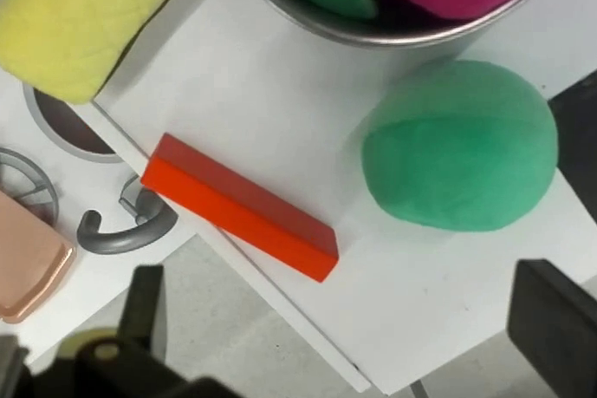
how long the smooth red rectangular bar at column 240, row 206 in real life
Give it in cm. The physical length of the smooth red rectangular bar at column 240, row 206 comes to roughly 8.9 centimetres.
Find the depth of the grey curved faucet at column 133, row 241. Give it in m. The grey curved faucet at column 133, row 241 has a depth from the camera of 0.558 metres.
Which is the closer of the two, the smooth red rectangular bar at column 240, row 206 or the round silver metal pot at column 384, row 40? Between the smooth red rectangular bar at column 240, row 206 and the round silver metal pot at column 384, row 40, the one that comes first in depth is the round silver metal pot.
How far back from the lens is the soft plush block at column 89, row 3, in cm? From the lens, the soft plush block at column 89, row 3 is about 21.1 centimetres away.
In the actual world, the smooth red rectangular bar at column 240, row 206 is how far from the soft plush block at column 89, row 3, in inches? The distance from the smooth red rectangular bar at column 240, row 206 to the soft plush block at column 89, row 3 is 3.9 inches.
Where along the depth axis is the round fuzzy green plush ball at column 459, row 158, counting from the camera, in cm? In this image, the depth of the round fuzzy green plush ball at column 459, row 158 is roughly 21.6 centimetres.
